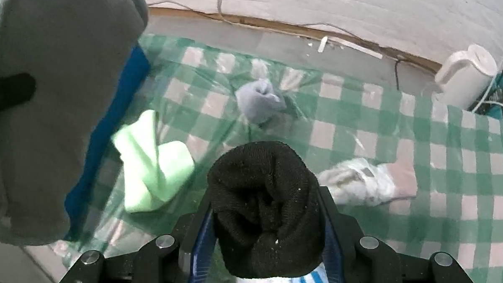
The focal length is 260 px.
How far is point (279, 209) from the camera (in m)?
0.09
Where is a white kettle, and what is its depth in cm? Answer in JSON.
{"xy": [465, 75], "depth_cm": 57.4}
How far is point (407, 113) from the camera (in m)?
0.33
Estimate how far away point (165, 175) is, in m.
0.29
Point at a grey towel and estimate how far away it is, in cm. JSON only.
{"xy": [258, 100], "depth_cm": 29.3}
